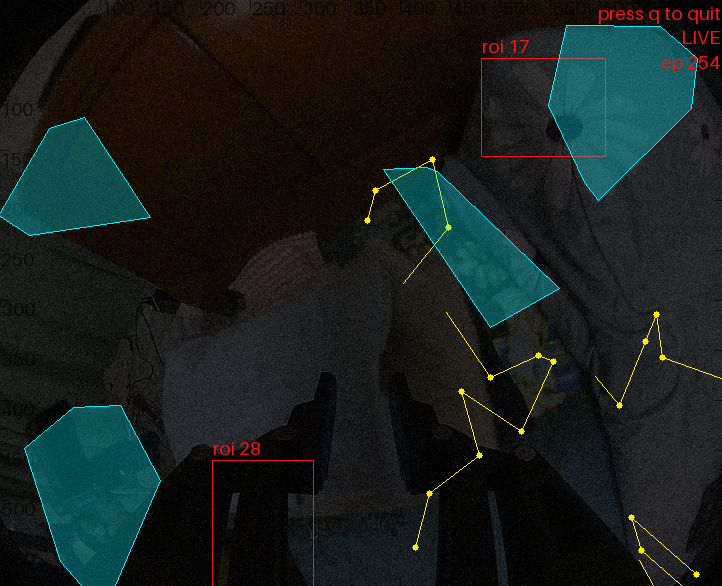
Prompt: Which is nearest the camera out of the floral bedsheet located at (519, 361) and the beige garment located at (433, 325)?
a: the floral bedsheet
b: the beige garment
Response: b

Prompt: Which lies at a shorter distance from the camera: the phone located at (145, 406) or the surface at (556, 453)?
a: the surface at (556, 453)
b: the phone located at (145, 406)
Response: a

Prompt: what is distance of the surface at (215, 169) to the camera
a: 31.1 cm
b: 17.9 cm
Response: a

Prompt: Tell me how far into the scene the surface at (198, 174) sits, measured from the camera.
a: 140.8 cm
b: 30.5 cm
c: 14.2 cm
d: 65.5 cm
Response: b

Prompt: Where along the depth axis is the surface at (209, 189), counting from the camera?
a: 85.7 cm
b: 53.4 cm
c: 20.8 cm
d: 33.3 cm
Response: d

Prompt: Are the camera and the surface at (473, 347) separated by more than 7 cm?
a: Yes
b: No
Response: a

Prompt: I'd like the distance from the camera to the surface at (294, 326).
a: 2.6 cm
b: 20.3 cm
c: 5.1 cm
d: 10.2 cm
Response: b

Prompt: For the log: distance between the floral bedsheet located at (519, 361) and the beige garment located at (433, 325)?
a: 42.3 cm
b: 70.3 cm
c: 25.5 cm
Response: c

